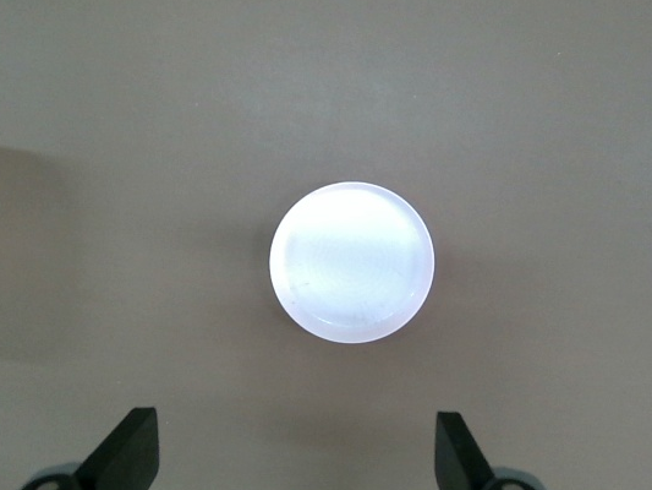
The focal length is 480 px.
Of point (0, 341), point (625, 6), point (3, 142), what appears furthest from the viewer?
point (0, 341)

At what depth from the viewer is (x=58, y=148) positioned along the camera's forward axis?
54.2cm

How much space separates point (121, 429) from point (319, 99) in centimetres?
44.5

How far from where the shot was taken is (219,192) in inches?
21.40

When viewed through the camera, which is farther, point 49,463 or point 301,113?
point 49,463

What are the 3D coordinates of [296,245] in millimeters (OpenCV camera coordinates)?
(-33, 1, 537)

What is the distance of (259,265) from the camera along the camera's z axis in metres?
0.555

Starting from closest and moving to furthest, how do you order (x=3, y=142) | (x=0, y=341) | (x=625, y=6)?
(x=625, y=6) < (x=3, y=142) < (x=0, y=341)

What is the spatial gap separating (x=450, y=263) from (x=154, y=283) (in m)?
0.349

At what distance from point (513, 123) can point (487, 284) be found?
7.23 inches

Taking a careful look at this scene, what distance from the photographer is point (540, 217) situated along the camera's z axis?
0.533m

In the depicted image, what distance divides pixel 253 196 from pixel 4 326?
1.154ft

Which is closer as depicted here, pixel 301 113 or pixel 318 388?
pixel 301 113

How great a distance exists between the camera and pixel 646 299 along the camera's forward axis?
54.3 centimetres

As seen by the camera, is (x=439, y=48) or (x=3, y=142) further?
(x=3, y=142)

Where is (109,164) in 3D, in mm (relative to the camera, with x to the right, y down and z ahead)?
(-247, -92, 543)

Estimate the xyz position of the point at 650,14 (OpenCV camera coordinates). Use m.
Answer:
(0.343, -0.244, 0.494)

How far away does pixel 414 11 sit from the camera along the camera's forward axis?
503 mm

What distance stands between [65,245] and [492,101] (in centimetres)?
51.7

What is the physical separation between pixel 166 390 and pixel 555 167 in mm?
530

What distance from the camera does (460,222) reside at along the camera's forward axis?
0.538 meters

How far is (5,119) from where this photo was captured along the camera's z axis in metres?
0.539

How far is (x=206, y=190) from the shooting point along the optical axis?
54.4cm
